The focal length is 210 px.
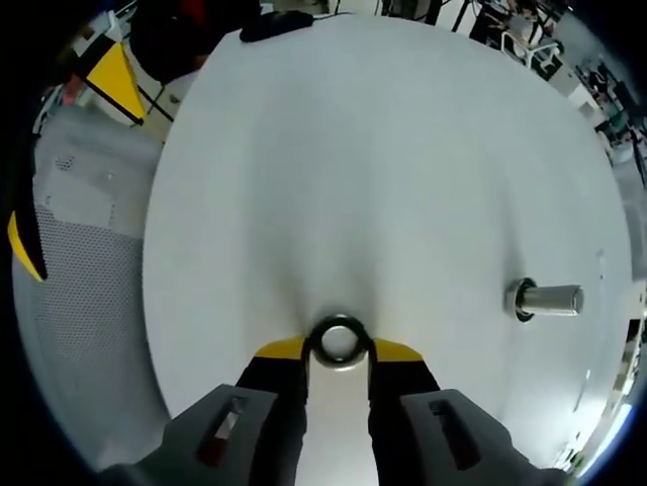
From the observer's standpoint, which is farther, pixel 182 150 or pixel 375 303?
pixel 182 150

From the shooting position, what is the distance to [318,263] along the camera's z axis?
12.5cm

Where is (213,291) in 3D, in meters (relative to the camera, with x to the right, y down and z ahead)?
(-0.076, 0.028, 0.122)

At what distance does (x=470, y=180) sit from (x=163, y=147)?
0.903ft

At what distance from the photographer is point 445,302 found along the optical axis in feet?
0.391

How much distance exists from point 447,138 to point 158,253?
9.76 inches

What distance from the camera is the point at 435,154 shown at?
13.7 cm

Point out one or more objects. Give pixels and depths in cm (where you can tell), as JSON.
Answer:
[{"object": "bolt", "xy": [546, 300]}, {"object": "metal washer", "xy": [339, 341], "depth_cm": 11.5}]

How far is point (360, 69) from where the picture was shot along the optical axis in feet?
0.506

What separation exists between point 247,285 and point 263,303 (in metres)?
0.015

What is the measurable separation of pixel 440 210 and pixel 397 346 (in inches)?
3.59

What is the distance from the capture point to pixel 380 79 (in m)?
0.151

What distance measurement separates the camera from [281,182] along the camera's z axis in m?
0.133

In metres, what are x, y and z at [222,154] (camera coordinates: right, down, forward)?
(-0.083, -0.071, 0.139)

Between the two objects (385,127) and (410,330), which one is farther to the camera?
(385,127)

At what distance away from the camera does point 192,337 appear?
11.7 cm

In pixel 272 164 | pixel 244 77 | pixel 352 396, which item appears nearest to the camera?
pixel 352 396

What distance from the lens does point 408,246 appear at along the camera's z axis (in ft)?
0.412
